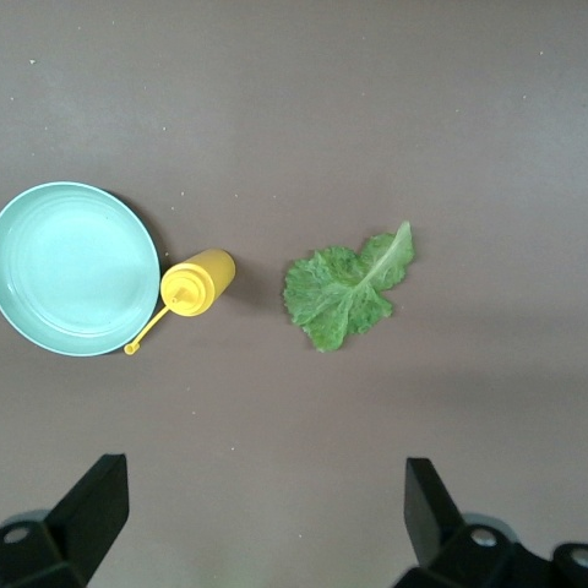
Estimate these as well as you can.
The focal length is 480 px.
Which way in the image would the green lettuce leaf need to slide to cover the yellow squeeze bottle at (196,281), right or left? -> left
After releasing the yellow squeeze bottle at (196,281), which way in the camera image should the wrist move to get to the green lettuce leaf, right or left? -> right
